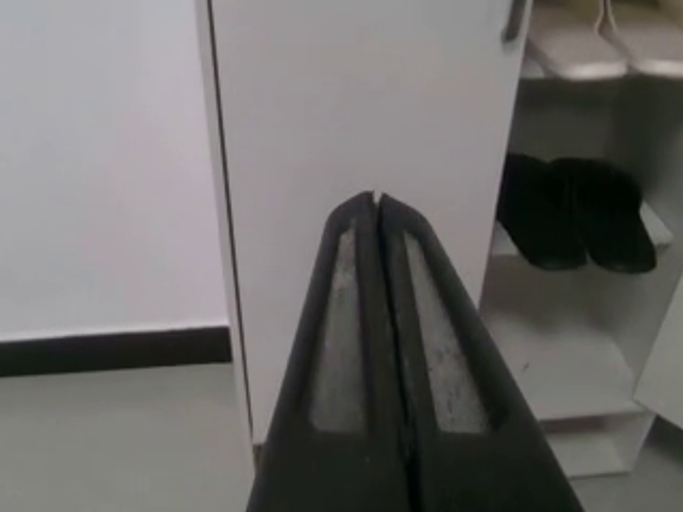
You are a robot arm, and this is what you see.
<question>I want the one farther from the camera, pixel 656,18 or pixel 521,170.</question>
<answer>Pixel 521,170</answer>
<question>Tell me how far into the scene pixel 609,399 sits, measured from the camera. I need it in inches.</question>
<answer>34.8 inches</answer>
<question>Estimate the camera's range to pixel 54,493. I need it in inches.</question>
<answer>36.0 inches</answer>
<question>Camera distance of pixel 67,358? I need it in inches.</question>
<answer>40.9 inches</answer>
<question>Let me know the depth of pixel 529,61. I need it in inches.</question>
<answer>25.8 inches</answer>
